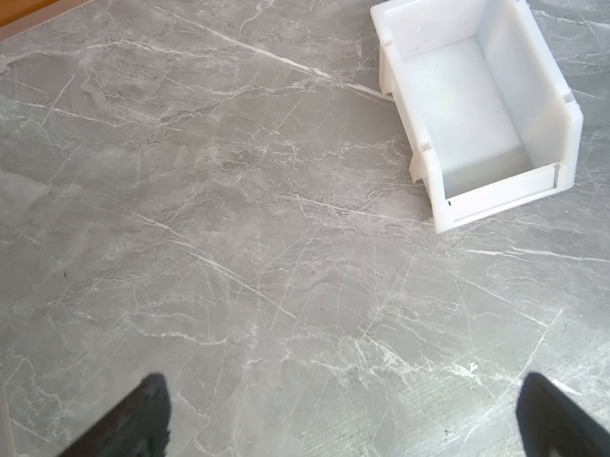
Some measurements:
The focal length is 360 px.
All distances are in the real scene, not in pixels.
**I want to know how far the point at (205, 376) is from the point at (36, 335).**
17.3 cm.

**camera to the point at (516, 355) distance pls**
29.6 cm.

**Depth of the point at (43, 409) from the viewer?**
37.9 cm.

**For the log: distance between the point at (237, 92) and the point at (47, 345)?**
28.9 cm.

